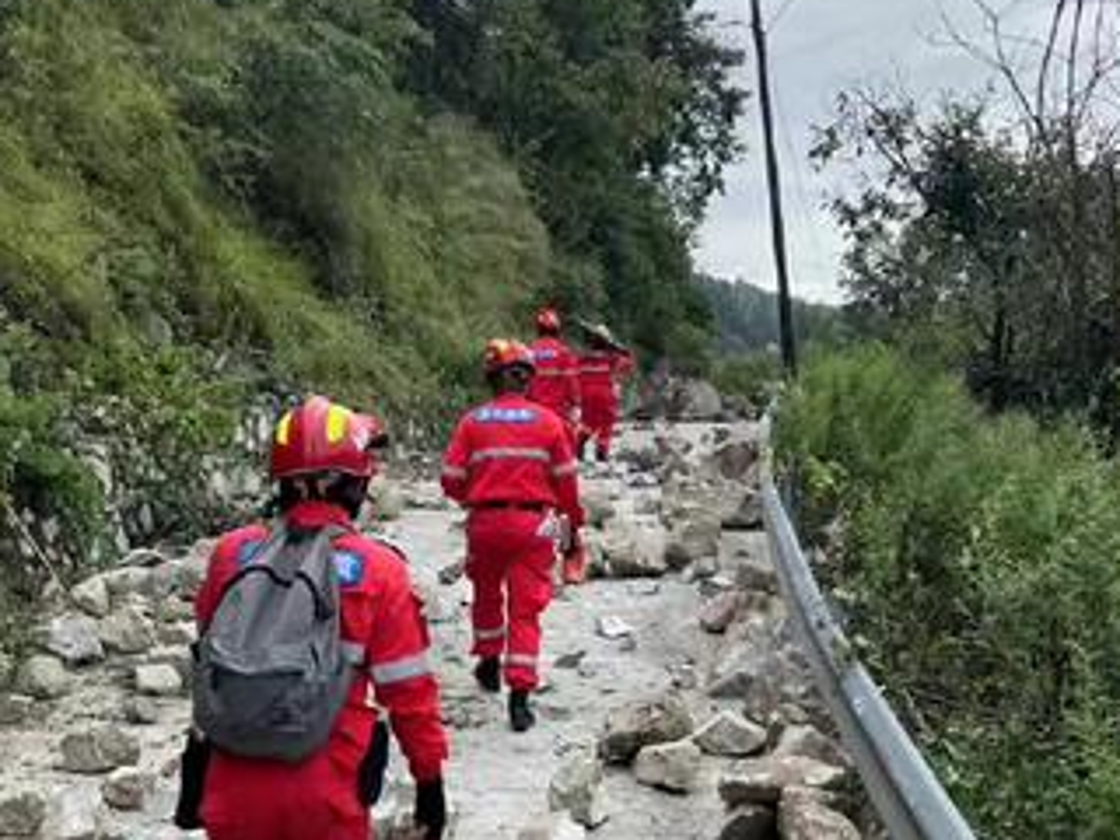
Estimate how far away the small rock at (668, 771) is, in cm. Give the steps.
Edge pixels: (632, 767), (704, 767)
Actual span ≈ 29.4 cm
Span in the image = 704 − 632 = 72 px
Focal length ≈ 1620 px
Distance = focal length × actual span / span in the image = 1620 × 29.4 / 72 = 661.5 cm
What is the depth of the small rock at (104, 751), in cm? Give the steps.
Edge pixels: (60, 761), (138, 739)
Actual span ≈ 33.1 cm
Span in the image = √((138 − 60)² + (761 − 739)²) = 81 px
Distance = focal length × actual span / span in the image = 1620 × 33.1 / 81 = 662.0 cm
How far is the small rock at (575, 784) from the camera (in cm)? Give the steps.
Edge pixels: (581, 749), (581, 827)
Actual span ≈ 29.9 cm
Span in the image = 827 − 749 = 78 px
Distance = focal length × actual span / span in the image = 1620 × 29.9 / 78 = 621.0 cm
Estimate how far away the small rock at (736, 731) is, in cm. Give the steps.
Edge pixels: (696, 729), (768, 744)
Actual span ≈ 31.4 cm
Span in the image = √((768 − 696)² + (744 − 729)²) = 74 px
Distance = focal length × actual span / span in the image = 1620 × 31.4 / 74 = 687.4 cm
